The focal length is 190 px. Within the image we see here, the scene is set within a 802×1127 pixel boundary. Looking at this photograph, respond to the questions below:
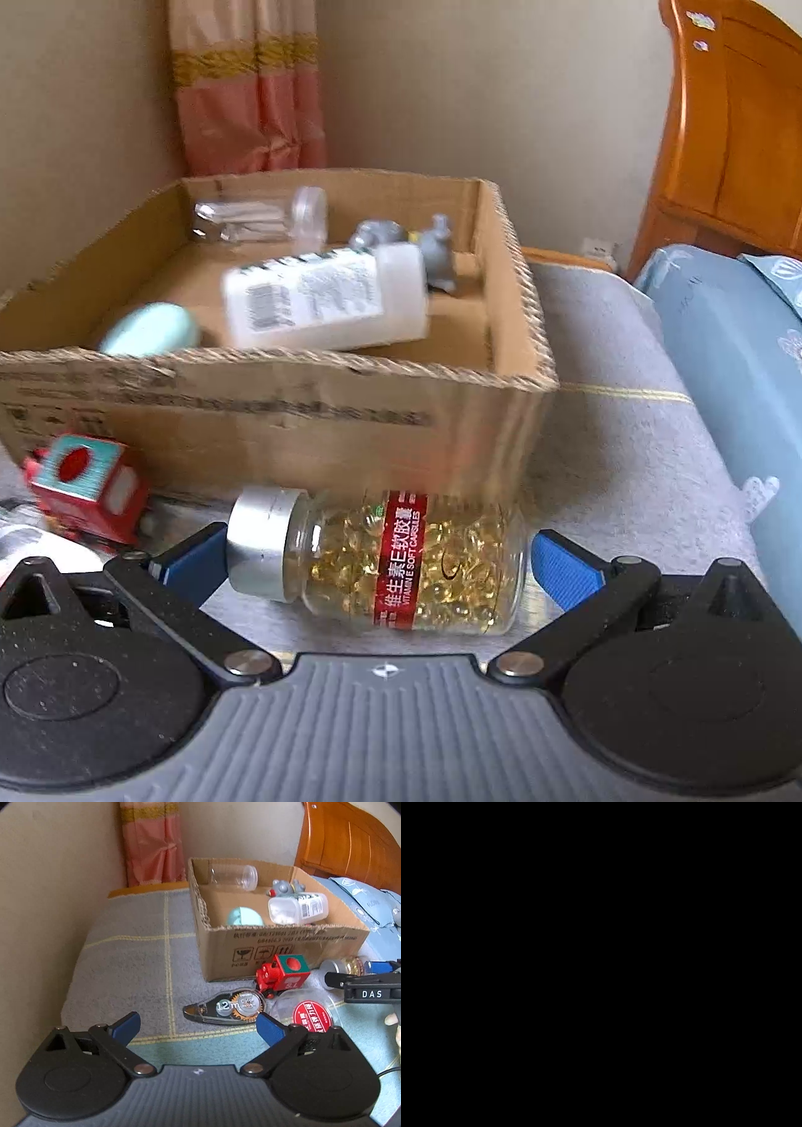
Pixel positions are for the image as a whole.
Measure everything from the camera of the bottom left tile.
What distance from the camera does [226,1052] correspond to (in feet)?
0.527

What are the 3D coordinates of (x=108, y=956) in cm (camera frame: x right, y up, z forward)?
(-12.2, 1.9, 22.9)

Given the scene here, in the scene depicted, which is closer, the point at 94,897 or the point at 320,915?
the point at 320,915

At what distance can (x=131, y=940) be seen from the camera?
0.250 m

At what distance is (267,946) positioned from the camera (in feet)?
0.577

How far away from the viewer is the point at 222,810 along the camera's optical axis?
686mm

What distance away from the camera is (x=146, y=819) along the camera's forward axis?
0.457m

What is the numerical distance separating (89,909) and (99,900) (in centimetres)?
7.0

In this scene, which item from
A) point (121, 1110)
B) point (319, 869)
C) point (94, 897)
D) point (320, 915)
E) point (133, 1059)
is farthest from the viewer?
point (319, 869)

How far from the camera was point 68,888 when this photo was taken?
26.4 centimetres

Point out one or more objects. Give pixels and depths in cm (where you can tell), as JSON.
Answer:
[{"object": "red label", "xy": [309, 1017]}, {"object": "open brown cardboard box", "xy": [276, 948], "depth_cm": 17.9}, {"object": "red toy train", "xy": [282, 975], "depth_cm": 16.4}, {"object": "grey checked blanket", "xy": [130, 962], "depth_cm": 22.4}, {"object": "black correction-tape dispenser", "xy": [227, 1006], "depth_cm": 18.5}, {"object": "clear empty jar", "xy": [234, 875]}]

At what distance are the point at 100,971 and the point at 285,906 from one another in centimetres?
25.9

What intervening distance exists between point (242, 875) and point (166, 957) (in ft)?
0.762

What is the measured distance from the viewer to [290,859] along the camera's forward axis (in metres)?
0.912

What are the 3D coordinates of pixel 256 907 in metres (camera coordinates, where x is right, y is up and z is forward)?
(0.098, 0.107, 0.297)

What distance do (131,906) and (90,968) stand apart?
0.148 metres

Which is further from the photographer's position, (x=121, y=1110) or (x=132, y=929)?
(x=132, y=929)

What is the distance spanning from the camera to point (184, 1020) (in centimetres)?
18.0
